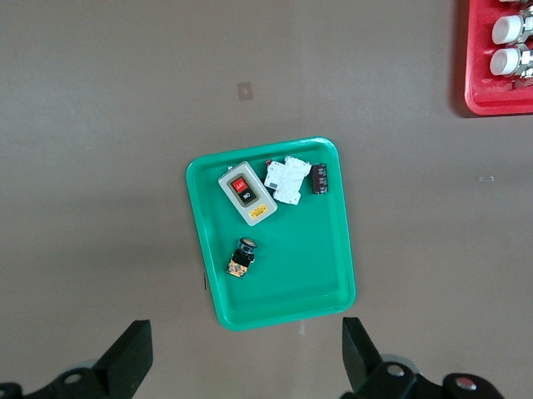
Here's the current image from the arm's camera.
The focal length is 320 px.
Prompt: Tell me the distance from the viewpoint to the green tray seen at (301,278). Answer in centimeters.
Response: Around 62.3 cm.

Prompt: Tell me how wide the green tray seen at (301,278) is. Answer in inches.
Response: 10.6 in

